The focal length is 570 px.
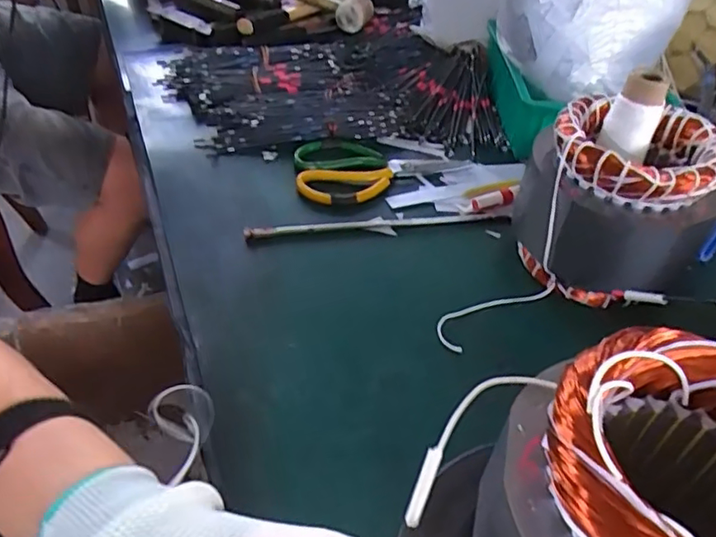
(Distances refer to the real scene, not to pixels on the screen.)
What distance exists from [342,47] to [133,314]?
49.8 cm

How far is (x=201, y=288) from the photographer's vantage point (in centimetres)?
48.6

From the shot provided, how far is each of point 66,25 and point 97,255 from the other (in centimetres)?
48.7

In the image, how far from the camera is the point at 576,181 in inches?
17.84

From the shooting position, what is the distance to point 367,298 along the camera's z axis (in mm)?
488

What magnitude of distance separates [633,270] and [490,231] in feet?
0.49

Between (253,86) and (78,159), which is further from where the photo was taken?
(78,159)

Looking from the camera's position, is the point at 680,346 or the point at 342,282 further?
the point at 342,282

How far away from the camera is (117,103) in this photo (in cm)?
126.4

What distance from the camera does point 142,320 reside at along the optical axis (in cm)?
87.7

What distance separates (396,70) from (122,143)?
527mm

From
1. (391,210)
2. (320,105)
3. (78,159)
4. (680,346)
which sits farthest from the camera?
(78,159)

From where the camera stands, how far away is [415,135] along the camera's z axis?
26.75 inches

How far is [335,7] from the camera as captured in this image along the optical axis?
84.3 centimetres

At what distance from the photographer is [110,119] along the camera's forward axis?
132.2 centimetres

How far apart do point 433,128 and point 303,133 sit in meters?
0.16

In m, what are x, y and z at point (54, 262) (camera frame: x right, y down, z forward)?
(-0.803, -0.016, 1.519)

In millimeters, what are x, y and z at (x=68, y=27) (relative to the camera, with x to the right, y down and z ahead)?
(-606, -505, 1202)

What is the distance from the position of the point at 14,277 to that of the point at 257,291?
100.2cm

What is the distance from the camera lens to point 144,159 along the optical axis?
0.64 meters

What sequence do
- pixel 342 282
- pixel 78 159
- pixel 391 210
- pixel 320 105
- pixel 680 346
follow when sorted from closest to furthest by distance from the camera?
pixel 680 346
pixel 342 282
pixel 391 210
pixel 320 105
pixel 78 159

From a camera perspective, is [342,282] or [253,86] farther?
[253,86]

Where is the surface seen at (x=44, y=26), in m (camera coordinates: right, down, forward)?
(-0.661, -0.509, 1.207)
